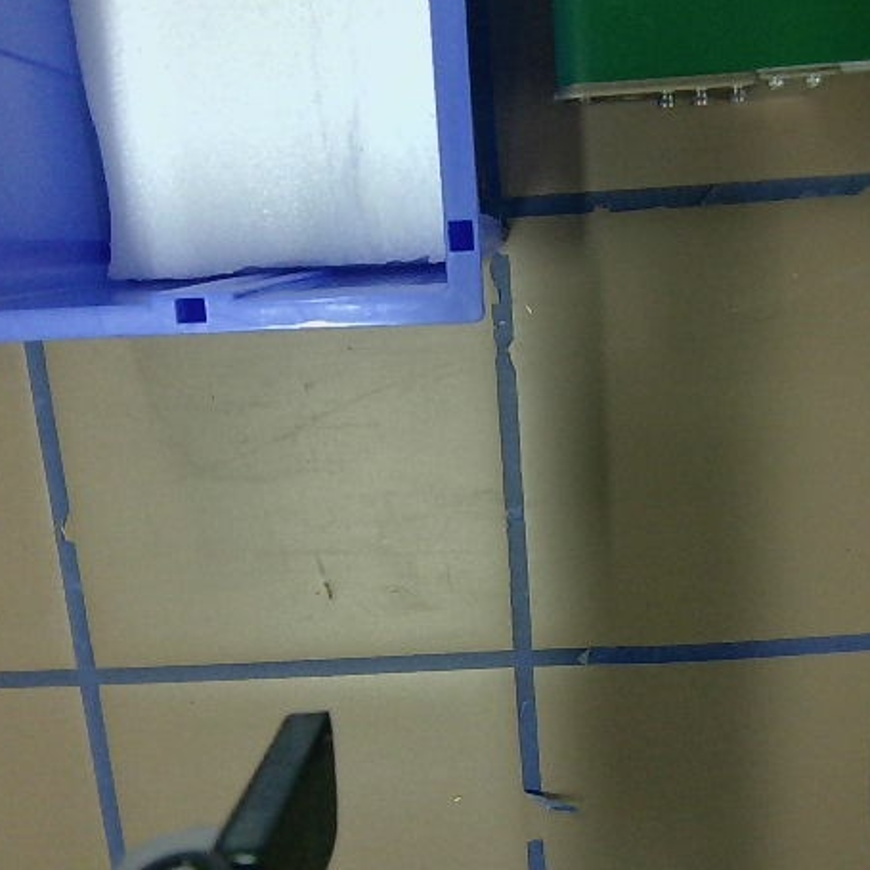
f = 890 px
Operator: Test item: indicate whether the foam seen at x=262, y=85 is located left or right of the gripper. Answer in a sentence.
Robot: With respect to the fingers, the foam seen at x=262, y=85 is located on the left.
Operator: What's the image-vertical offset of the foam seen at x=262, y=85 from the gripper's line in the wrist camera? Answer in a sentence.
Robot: In the end effector frame, the vertical misalignment between the approach axis and the foam seen at x=262, y=85 is 0.176m up.
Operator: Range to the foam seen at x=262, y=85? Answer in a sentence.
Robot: The foam seen at x=262, y=85 is at a depth of 0.395m.
